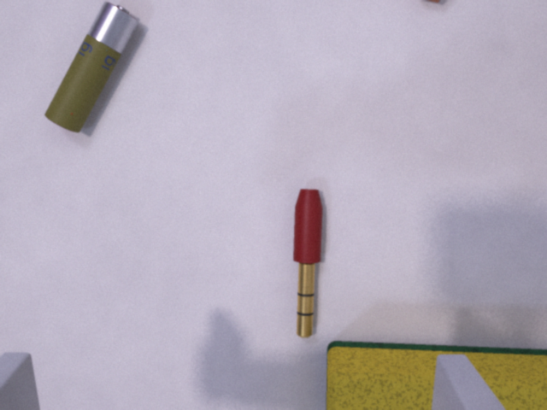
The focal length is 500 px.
Distance of the spot at pixel (498, 57) from the lens? Approximately 18.9 centimeters.
What's the distance from my viewpoint to the battery at pixel (91, 67)? Approximately 18.9 centimeters.
Measure the straight-line distance from the spot at pixel (29, 26) to the spot at pixel (267, 300). Approximately 14.8 centimeters.
Depth reading at the spot at pixel (267, 300)? Approximately 20.3 centimeters.
What's the straight distance from the plug at pixel (307, 254) over to the spot at pixel (513, 288)? Approximately 8.1 centimeters.
How far is the plug at pixel (307, 254) from where the picture was taken? Approximately 18.9 centimeters.
